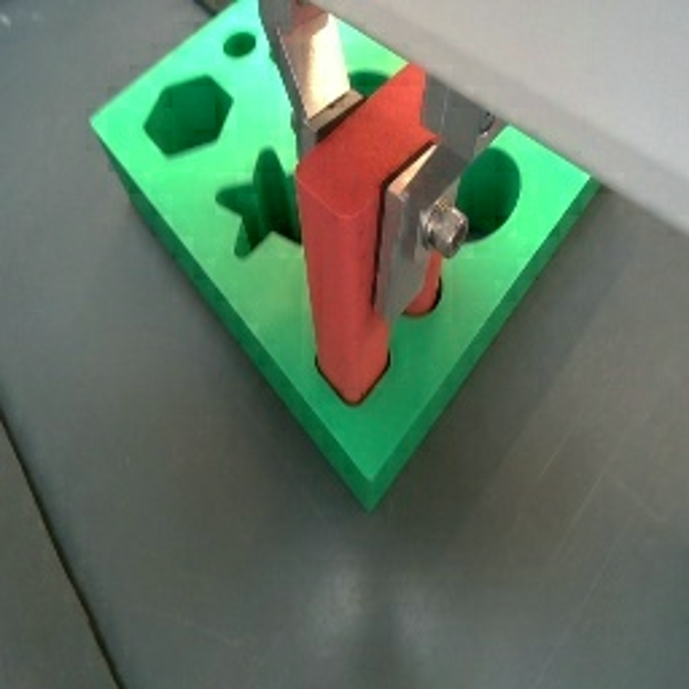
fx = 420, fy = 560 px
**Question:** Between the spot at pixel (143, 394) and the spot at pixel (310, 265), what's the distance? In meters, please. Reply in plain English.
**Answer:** The actual distance between the spot at pixel (143, 394) and the spot at pixel (310, 265) is close to 0.147 meters.

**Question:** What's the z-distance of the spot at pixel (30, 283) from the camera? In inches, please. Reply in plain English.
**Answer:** Seen from the camera, the spot at pixel (30, 283) lies at a depth of 10.7 inches.

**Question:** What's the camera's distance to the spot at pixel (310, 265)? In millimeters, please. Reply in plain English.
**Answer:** The z-distance from the camera to the spot at pixel (310, 265) is 141 millimeters.

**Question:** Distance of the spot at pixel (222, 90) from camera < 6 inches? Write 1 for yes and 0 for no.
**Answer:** 0

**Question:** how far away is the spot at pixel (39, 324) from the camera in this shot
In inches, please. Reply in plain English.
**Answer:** The depth of the spot at pixel (39, 324) is 10.2 inches.

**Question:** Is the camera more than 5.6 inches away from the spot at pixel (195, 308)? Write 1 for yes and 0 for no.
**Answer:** 1

